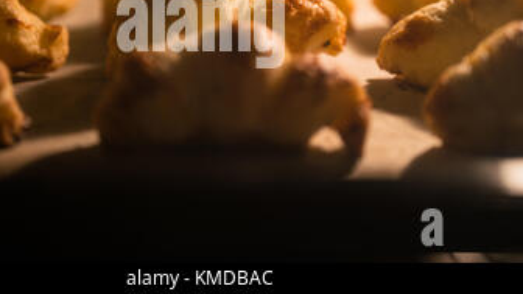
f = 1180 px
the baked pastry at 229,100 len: 4.3 inches
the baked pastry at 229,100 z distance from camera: 19.2 inches
